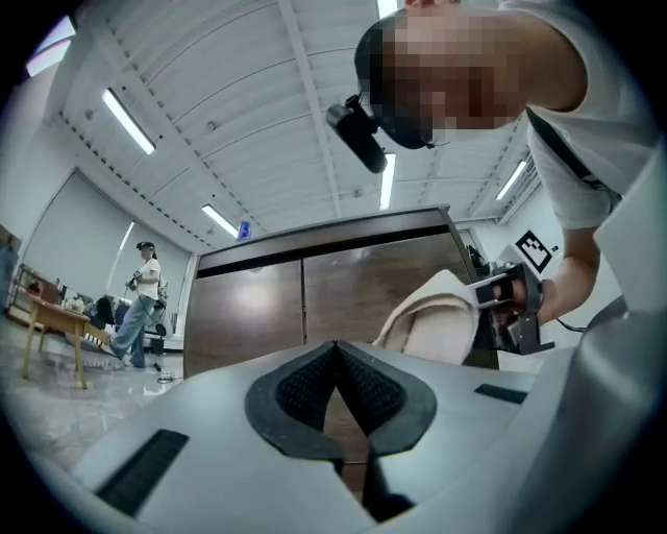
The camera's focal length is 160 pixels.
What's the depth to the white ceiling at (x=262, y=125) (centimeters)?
Close to 168.6 centimeters.

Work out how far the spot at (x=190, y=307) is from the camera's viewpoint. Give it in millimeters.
385 millimeters or so.

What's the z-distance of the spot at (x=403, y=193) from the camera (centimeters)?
Roughly 323.2 centimeters.

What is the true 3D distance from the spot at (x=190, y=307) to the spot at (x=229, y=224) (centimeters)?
Best guess: 321.3 centimeters.

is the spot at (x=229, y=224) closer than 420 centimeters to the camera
yes

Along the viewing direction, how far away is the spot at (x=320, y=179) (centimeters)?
Close to 275.0 centimeters.

